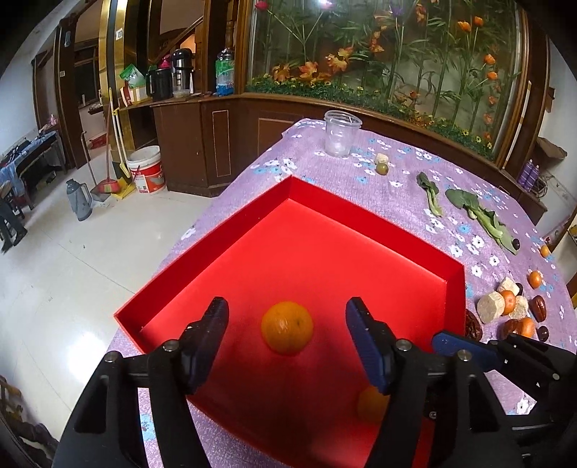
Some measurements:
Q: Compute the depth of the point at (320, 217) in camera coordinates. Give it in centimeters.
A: Around 26.1 centimeters
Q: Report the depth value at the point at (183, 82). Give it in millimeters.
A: Around 1161 millimeters
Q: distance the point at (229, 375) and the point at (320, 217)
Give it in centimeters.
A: Around 19.6 centimeters
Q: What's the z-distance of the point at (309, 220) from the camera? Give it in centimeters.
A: Around 25.4 centimeters
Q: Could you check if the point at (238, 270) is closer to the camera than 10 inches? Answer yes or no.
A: Yes
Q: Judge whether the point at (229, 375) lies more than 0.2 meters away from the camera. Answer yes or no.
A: No
